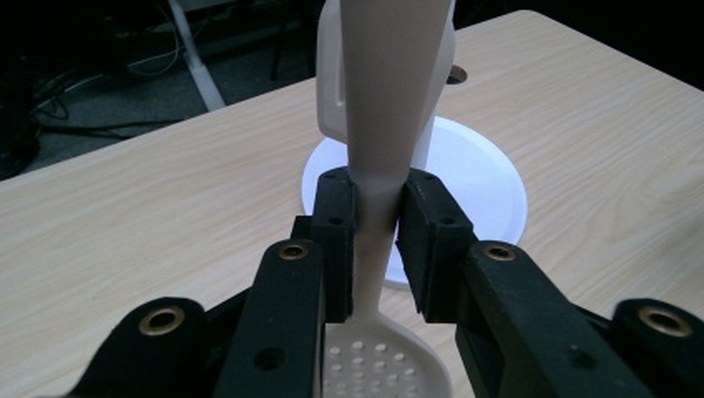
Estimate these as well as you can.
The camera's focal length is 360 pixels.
Q: Report the depth value at point (155,322).
A: roughly 6 cm
Q: Report the depth value at point (107,111).
A: roughly 142 cm
Q: Report the depth value at point (440,143).
A: roughly 38 cm
Q: Report the depth value at point (674,181).
A: roughly 36 cm
Q: Report the depth value at point (316,140).
A: roughly 40 cm
Q: Report the depth value at point (24,165).
A: roughly 123 cm
